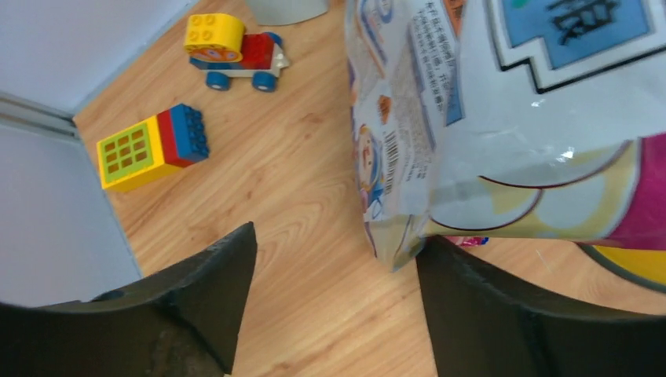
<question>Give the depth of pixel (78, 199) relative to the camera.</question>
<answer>About 46.2 centimeters</answer>
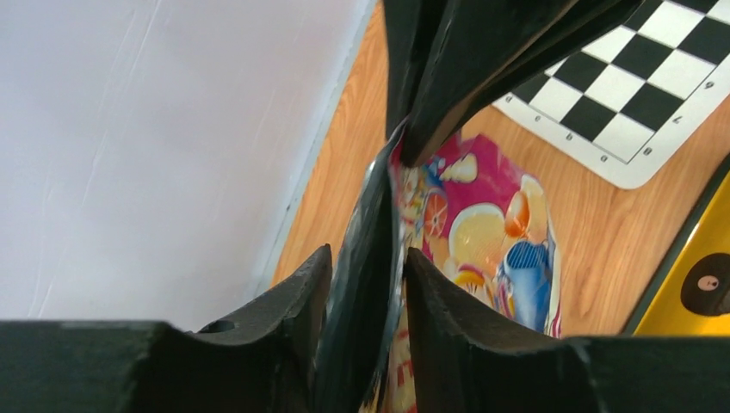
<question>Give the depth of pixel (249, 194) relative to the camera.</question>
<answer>About 44.9 centimeters</answer>
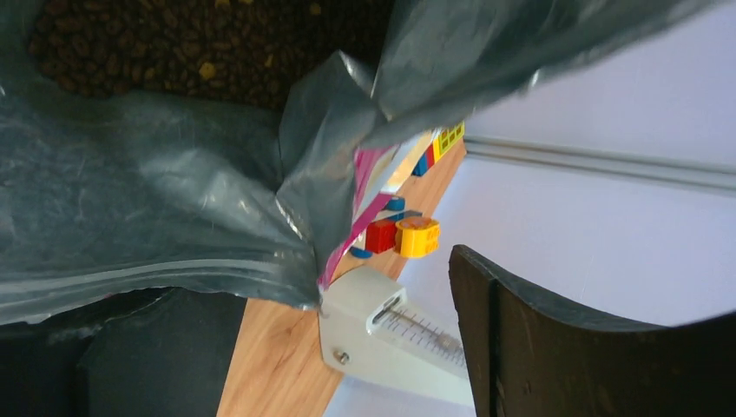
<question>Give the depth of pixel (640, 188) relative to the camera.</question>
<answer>About 55.5 centimeters</answer>
